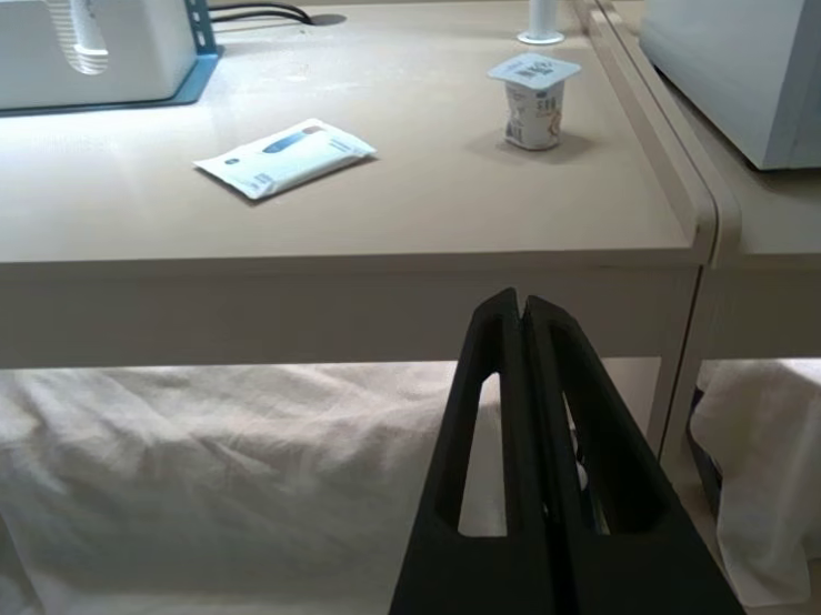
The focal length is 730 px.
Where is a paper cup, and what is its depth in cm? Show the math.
Pixel: (533, 104)
Endpoints: (533, 149), (534, 90)
Span in pixels = √((534 - 533)² + (149 - 90)²) = 59 px
Actual span ≈ 4.9 cm
Depth = focal length · actual span / span in pixels = 730 · 4.9 / 59 = 60.6 cm
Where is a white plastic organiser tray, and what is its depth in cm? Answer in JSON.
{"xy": [16, 71], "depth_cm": 70.0}
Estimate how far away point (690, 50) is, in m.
0.653
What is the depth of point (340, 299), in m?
0.516
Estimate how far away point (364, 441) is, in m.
0.791
